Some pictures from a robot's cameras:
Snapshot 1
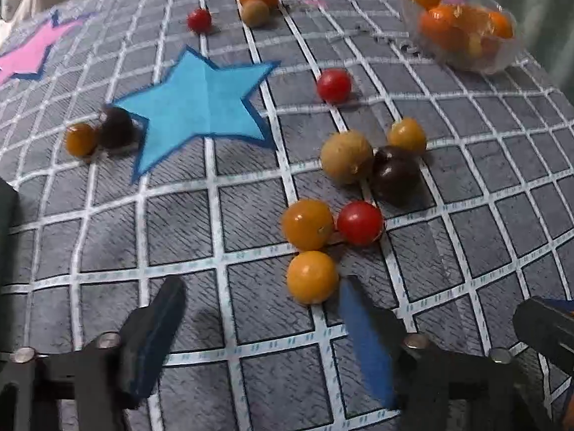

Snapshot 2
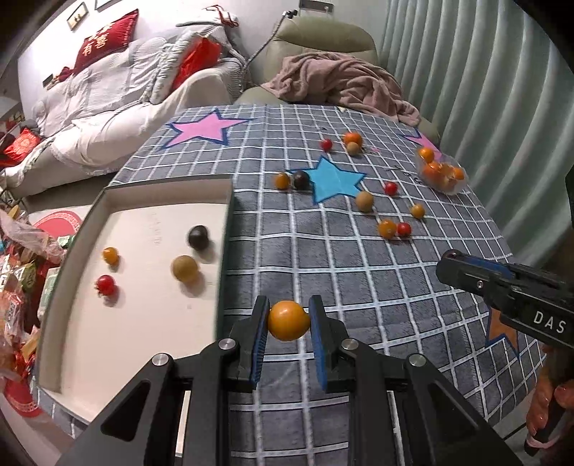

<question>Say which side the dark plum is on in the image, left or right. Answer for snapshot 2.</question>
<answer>Left</answer>
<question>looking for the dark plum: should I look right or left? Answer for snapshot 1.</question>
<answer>Right</answer>
